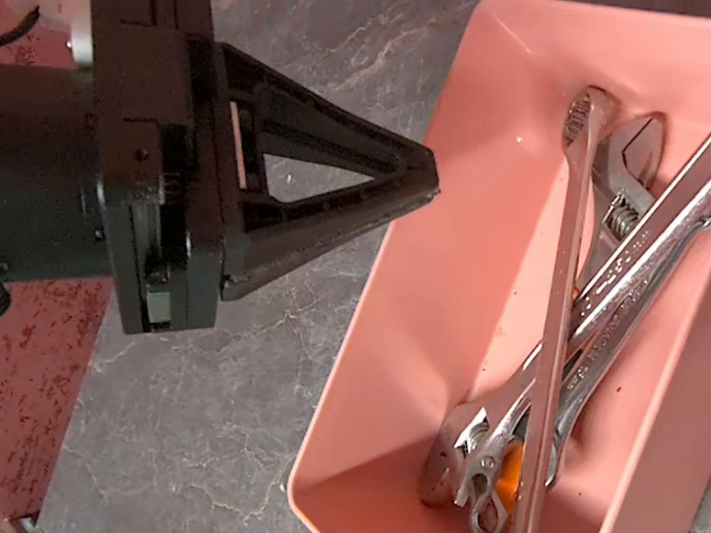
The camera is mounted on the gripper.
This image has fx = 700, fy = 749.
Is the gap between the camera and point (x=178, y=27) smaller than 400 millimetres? Yep.
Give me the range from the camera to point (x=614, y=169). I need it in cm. 31.4 centimetres.
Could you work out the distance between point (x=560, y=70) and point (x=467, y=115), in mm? 51 millimetres.
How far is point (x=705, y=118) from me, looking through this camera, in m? 0.286 metres.
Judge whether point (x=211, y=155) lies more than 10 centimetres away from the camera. Yep.
